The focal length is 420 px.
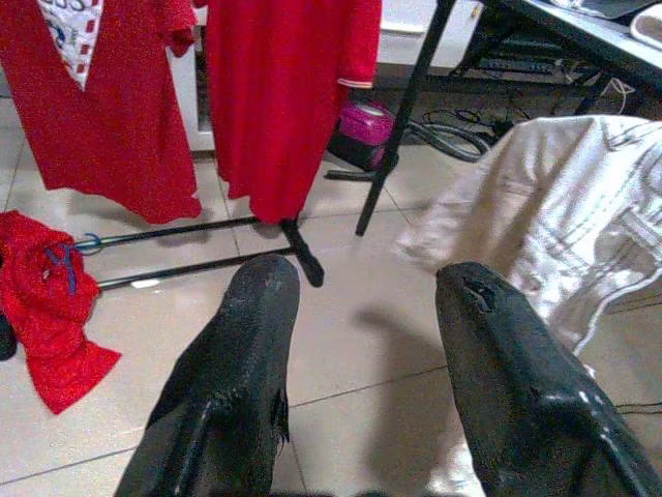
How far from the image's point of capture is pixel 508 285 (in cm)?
8.2

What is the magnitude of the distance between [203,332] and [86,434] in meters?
0.833

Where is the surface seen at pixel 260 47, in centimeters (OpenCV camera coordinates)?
(-13.5, -36.4, 76.2)

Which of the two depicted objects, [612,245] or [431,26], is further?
[431,26]

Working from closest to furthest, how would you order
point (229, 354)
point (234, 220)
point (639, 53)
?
point (229, 354)
point (639, 53)
point (234, 220)

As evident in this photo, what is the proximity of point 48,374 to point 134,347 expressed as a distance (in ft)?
0.488

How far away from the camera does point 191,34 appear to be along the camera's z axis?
0.597 m

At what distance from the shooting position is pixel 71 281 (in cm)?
85.1

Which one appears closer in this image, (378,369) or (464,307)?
(464,307)

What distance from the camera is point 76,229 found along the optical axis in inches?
39.63

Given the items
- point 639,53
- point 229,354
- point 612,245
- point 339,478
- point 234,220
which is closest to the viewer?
point 229,354

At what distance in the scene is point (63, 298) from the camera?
827mm

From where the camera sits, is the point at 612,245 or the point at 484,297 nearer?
the point at 484,297

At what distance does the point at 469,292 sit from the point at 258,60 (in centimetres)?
80.0

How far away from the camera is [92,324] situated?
2.822 feet

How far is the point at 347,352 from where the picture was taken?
93.8 centimetres

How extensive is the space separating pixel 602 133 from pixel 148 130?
66.2cm

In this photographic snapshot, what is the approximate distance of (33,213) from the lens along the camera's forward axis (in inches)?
40.37

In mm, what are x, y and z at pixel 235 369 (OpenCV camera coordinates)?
(-15, 18, 62)

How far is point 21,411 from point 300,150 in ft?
2.291

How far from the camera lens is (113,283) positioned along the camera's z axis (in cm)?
92.6

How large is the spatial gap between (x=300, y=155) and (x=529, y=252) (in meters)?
0.620

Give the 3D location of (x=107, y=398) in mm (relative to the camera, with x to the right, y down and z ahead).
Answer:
(-421, 277, 777)
